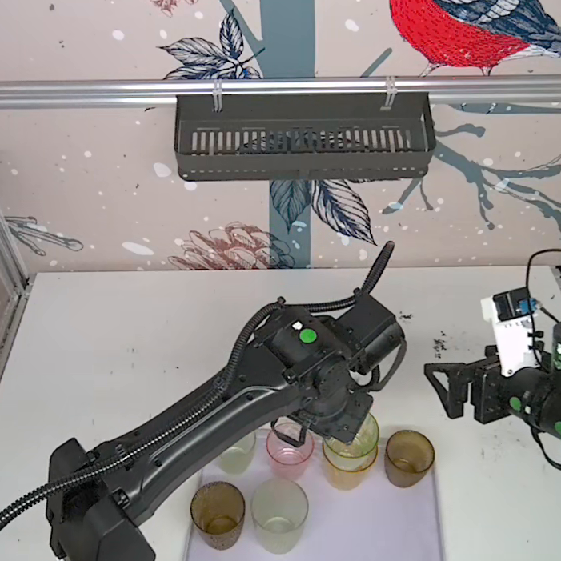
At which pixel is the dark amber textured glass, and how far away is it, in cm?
(410, 454), 91.8 cm
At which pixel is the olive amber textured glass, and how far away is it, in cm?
(218, 513), 87.5 cm
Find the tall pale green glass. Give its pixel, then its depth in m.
(278, 504), 0.814 m
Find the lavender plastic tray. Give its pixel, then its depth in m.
(374, 546), 0.865 m
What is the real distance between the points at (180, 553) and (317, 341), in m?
0.497
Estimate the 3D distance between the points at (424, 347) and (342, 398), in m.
0.544
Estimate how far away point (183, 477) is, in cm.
48.0
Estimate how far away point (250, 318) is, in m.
0.545
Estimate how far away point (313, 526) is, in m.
0.889
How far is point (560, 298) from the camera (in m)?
1.193
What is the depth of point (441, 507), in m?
0.906
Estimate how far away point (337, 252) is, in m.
1.234
